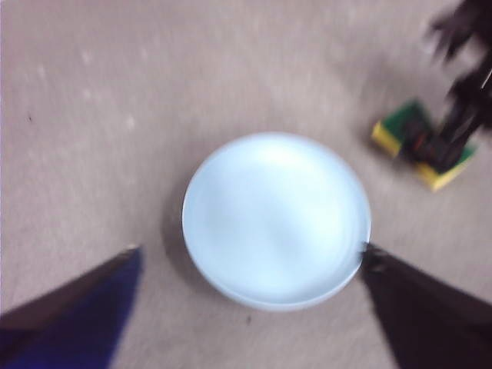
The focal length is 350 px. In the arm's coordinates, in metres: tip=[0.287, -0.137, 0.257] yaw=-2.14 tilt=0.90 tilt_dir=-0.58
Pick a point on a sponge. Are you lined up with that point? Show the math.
Sponge: pixel (387, 134)
Going straight down, the gripper lands at: (250, 342)
Gap right in the picture ~ 0.165 m
Gap up in the picture ~ 0.224 m
Picture right, in the arm's axes = (cos(yaw), sin(yaw)) = (cos(-2.14), sin(-2.14)) = (-0.539, -0.842)
Picture up, in the arm's axes = (-sin(yaw), cos(yaw)) = (0.842, -0.539)
Move = gap right * picture right + gap up * picture up = 0.165 * (-0.539, -0.842) + 0.224 * (0.842, -0.539) = (0.100, -0.260) m
Target = tip + move = (0.287, -0.137) + (0.100, -0.260) = (0.387, -0.397) m
Distance to move = sqrt(0.100**2 + (-0.260)**2) = 0.279 m
Lined up (within 0.02 m)? 0.279 >= 0.02, so no
